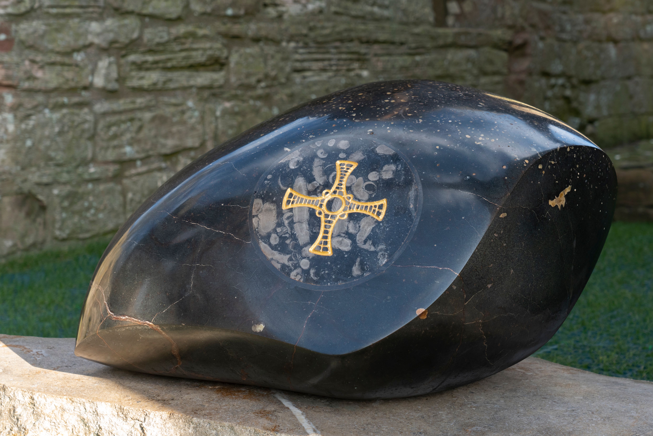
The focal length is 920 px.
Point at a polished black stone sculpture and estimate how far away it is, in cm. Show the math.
Position in the image: (357, 245)
Edge pixels: (83, 312), (616, 190)
Span in pixels = √((616 − 83)² + (312 − 190)²) = 547 px
True span ≈ 80.0 cm
Depth = focal length × true span / span in pixels = 920 × 80.0 / 547 = 134.6 cm
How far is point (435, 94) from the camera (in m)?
1.461
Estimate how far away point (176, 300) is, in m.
1.360
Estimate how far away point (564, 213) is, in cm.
135.0
